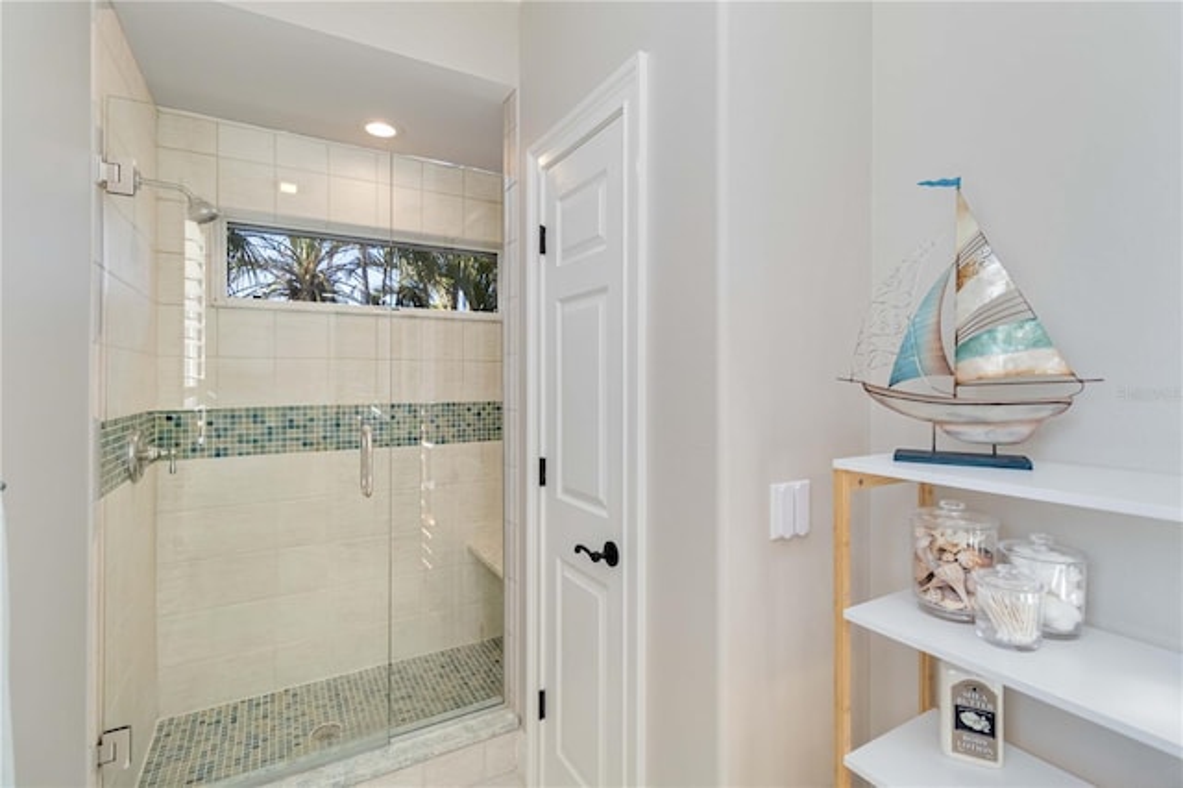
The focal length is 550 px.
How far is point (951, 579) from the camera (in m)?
1.07
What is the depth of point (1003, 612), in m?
0.95
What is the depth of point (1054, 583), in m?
1.00
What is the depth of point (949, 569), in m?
1.09
